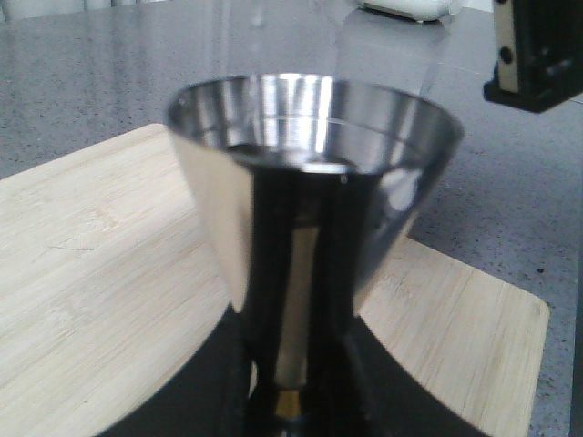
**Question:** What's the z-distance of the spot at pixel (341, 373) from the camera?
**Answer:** Maybe 7.8 centimetres.

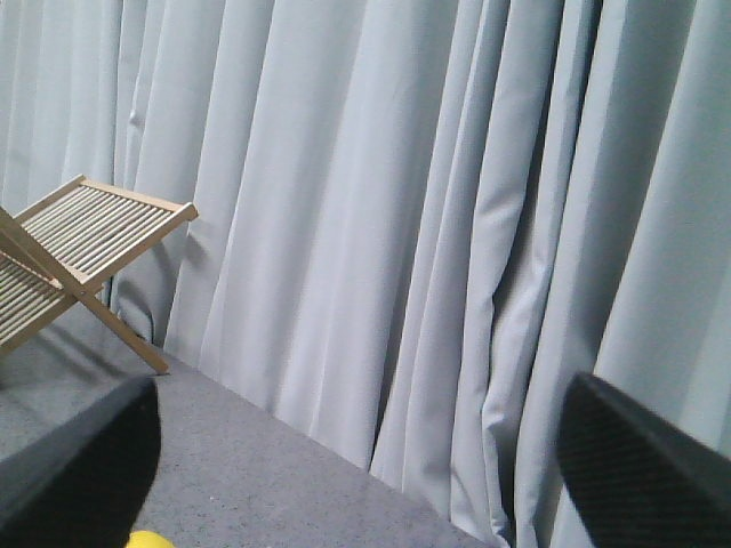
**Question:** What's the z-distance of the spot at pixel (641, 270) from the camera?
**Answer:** Maybe 49.4 centimetres.

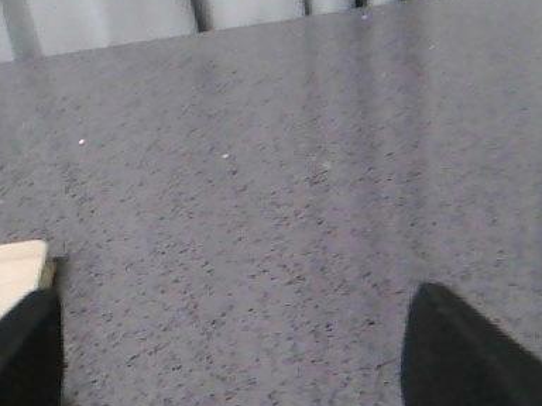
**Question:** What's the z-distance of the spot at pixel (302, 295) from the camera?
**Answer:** Maybe 36.2 centimetres.

